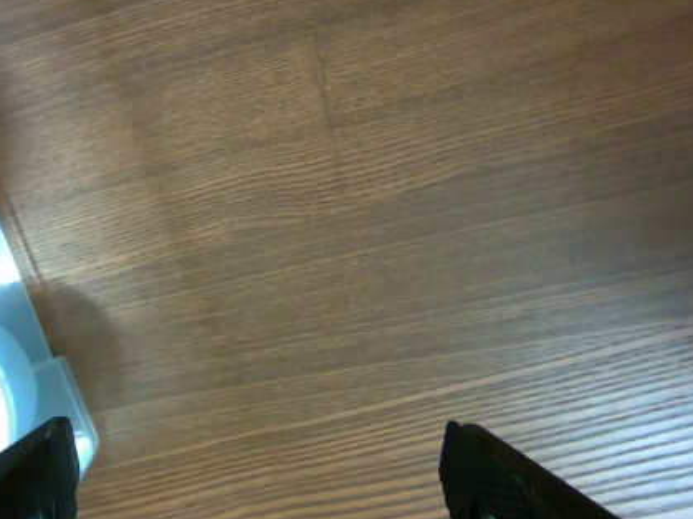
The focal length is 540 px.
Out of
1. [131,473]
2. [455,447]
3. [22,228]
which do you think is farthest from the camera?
[131,473]

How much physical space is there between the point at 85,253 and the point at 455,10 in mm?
259

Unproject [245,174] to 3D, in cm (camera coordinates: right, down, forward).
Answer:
(-6.0, -5.0, 31.0)

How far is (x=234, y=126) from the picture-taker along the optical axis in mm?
307

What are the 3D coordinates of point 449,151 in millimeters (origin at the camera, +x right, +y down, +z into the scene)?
(57, -62, 318)

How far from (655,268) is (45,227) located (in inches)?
14.22

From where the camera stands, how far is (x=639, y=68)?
32.1 centimetres

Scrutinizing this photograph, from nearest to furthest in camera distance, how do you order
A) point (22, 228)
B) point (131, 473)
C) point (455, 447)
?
point (455, 447), point (22, 228), point (131, 473)

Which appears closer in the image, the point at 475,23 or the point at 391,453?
the point at 475,23

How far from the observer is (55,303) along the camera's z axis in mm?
310

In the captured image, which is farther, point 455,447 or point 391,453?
point 391,453

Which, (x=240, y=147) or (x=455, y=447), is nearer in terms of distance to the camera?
(x=455, y=447)

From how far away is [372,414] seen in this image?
33.1 cm

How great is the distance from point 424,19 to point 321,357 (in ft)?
0.673

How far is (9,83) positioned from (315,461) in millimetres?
296

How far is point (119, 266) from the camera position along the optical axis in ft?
1.019

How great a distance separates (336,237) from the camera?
0.318 meters

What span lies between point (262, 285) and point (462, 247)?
11.9 centimetres

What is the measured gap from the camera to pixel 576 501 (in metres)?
0.069

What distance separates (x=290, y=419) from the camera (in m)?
0.328

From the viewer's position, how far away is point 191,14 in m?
0.299

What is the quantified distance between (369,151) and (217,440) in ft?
0.650

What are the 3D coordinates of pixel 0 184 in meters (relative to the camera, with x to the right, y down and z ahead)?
(-0.211, -0.046, 0.300)
